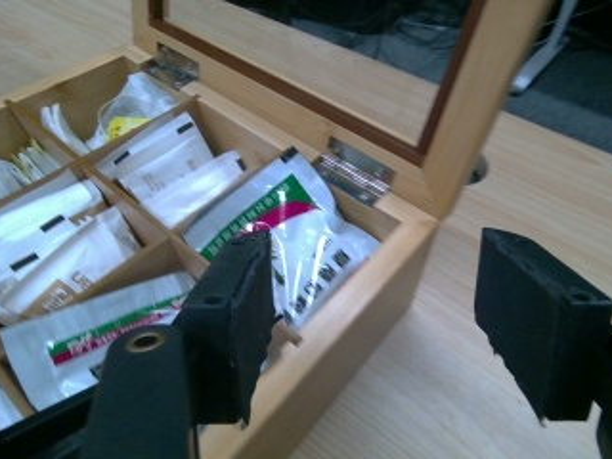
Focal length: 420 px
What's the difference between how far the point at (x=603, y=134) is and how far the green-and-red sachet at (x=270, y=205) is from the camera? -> About 1111 mm.
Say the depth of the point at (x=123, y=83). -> About 268 mm.
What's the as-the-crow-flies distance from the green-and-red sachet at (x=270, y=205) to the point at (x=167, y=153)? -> About 71 mm.
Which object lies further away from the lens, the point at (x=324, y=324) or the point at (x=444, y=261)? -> The point at (x=444, y=261).
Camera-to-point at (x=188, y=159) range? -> About 230 mm.
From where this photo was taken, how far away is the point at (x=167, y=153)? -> About 224 mm.
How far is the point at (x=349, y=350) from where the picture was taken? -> About 172 mm.
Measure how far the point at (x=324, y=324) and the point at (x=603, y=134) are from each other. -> About 1561 mm.
